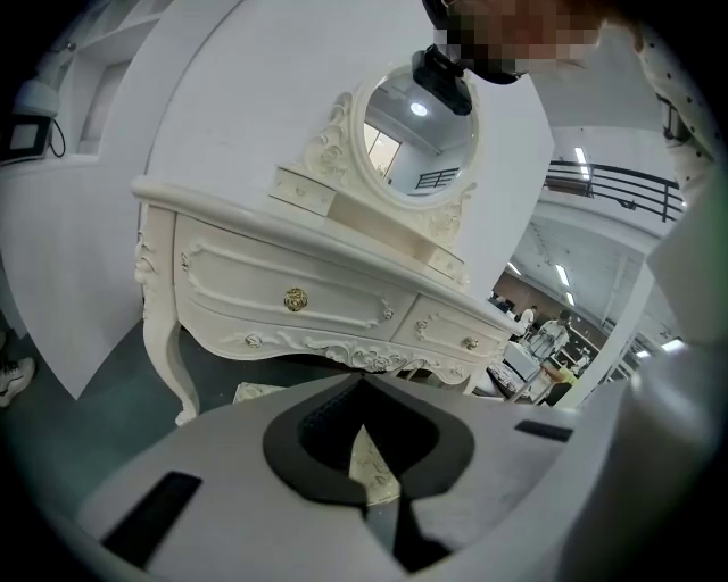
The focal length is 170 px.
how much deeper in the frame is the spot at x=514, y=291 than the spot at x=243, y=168 about 431 cm
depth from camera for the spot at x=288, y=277 about 21 cm
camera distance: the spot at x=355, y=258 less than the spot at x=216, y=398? yes
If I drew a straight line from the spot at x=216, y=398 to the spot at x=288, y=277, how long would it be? about 73 cm
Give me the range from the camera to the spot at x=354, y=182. about 51 cm
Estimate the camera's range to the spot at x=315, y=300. about 25 cm
